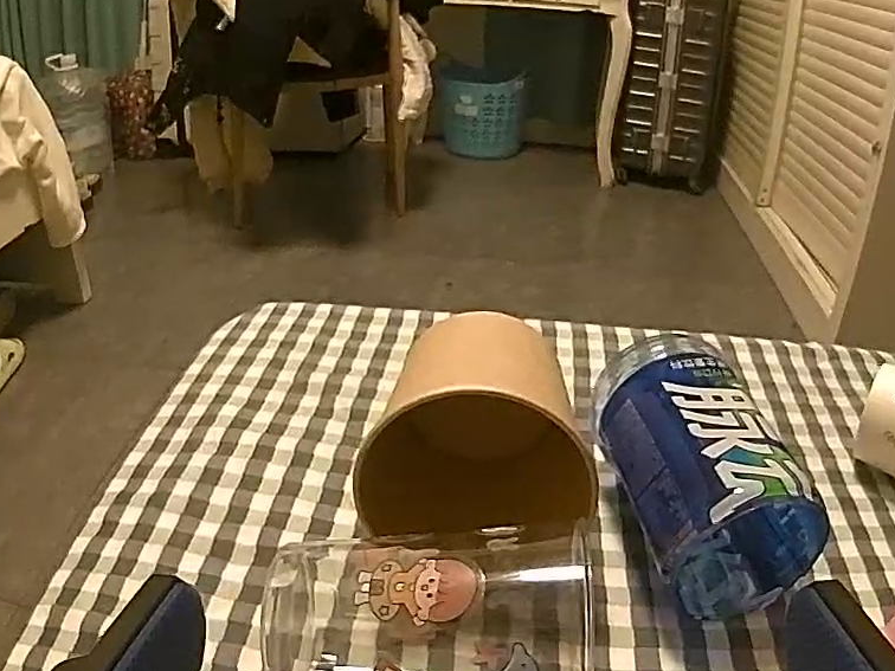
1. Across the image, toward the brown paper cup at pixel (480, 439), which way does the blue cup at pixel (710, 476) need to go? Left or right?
Left
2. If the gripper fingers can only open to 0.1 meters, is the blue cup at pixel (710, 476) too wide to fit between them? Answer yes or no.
No
